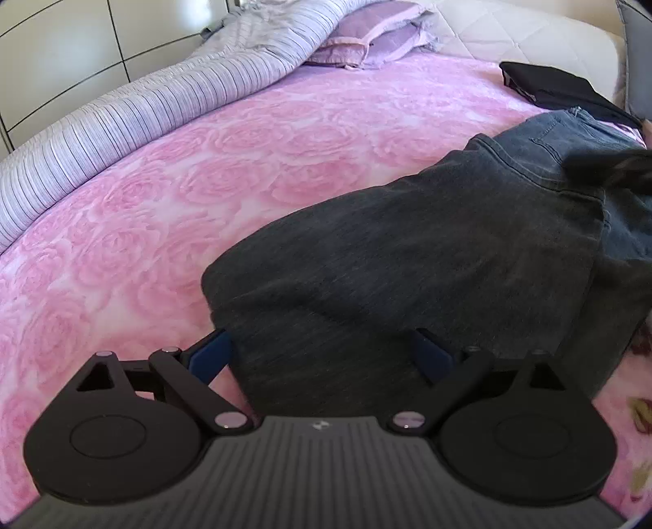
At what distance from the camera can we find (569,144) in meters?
0.27

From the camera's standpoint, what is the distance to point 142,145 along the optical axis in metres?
0.49

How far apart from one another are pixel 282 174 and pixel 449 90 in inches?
18.79

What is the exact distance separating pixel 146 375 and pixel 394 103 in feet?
1.83

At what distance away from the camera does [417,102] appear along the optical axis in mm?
489

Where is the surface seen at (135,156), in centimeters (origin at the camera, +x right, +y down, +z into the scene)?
(-34.8, -19.6, 46.5)

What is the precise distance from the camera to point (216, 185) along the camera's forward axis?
342 mm

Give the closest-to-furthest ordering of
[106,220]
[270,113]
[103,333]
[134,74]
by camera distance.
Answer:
[103,333] → [106,220] → [270,113] → [134,74]

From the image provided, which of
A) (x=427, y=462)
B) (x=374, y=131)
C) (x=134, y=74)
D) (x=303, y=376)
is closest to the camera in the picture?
(x=427, y=462)

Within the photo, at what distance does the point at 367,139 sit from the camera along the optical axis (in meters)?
0.38

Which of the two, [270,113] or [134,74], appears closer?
[270,113]

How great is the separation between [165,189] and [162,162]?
10.5cm

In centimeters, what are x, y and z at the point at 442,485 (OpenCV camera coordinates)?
(2.2, 4.0, 4.1)

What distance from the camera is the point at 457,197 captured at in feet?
0.71

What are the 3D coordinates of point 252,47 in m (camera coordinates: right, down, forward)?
(-0.189, -0.579, 0.658)

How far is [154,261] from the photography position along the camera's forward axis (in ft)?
0.84

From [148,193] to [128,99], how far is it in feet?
0.96

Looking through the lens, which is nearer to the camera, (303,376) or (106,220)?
(303,376)

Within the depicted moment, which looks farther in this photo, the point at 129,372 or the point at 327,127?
the point at 327,127

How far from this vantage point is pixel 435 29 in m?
0.84

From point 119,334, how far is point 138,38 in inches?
78.91

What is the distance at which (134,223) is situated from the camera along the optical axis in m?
0.31
